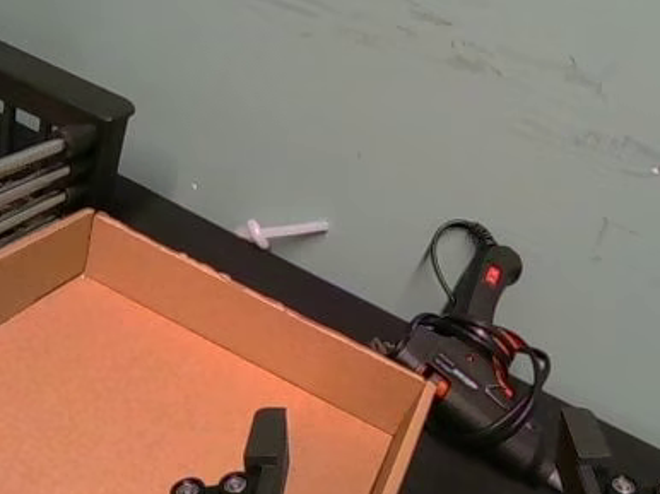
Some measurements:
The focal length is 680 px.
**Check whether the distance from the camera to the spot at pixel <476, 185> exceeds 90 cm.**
no

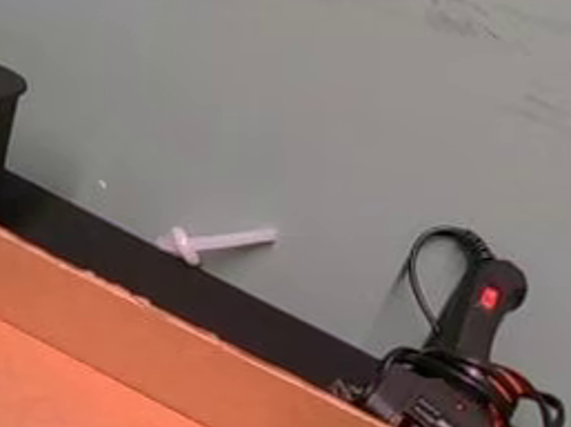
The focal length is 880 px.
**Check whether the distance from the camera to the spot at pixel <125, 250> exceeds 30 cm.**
yes

